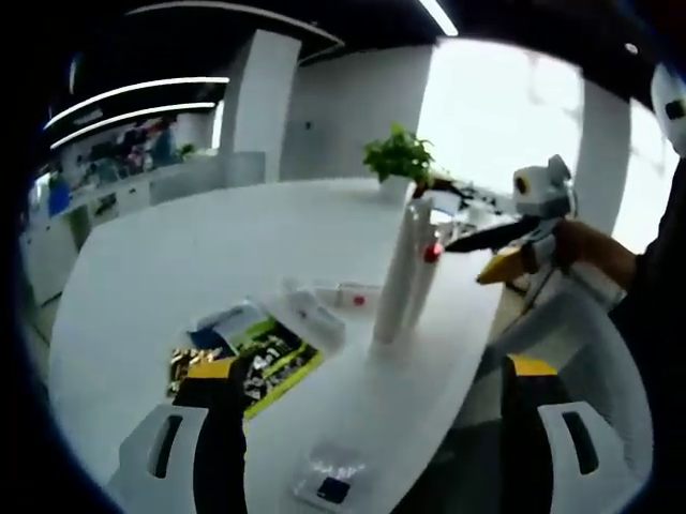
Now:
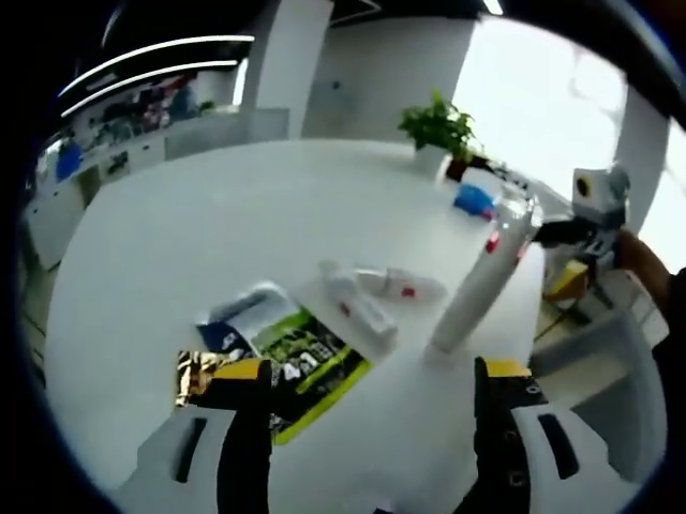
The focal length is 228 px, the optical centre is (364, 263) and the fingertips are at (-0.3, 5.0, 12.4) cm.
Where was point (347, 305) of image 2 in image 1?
[304, 310]
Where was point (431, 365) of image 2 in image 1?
[376, 354]
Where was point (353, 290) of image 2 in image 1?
[310, 300]
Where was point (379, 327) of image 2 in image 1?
[329, 325]
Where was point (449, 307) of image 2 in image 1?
[378, 305]
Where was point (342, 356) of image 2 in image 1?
[300, 349]
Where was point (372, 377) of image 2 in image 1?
[326, 365]
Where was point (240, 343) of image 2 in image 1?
[221, 343]
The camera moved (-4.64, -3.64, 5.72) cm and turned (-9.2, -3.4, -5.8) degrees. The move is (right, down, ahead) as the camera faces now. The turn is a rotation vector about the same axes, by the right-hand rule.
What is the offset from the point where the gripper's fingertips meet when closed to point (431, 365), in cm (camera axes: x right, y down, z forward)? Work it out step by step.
In image 1: (376, 354)
Lens distortion: too large to triangulate
Depth ≈ 21.7 cm
Right of the camera ≈ 7.0 cm
Down from the camera ≈ 10.8 cm
Offset = (right, down, depth) − fingertips = (7.0, 10.8, 21.7) − (-0.3, 5.0, 12.4) = (7.3, 5.8, 9.3) cm
Would closing now pinch that exact spot? no
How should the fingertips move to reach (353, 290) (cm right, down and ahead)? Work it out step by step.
In image 1: (310, 300)
Lens distortion: small
Without the rotation = (310, 300) rotated by (9.2, 3.4, 5.8) degrees = (323, 258)
Shift in y = 258 − 290 = -32 px
Pixels from centre = 258 − 263 = -5 px
Depth = (focal length × move down − pixels from centre × move ahead) / shift = (228 × (-3.64) − (-5) × 5.72) / (-32) = (-829.92 − (-28.6)) / (-32) = -801.32 / (-32) = 25.0 cm
Right of the camera = (x − centre x) × depth / focal length = (353 − 364) × 25.0 / 228 = -1.2 cm
Down from the camera = (y − centre y) × depth / focal length = (290 − 263) × 25.0 / 228 = 3.0 cm
Offset = (right, down, depth) − fingertips = (-1.2, 3.0, 25.0) − (-0.3, 5.0, 12.4) = (-0.9, -2.0, 12.6) cm
Would closing now pinch that exact spot? no
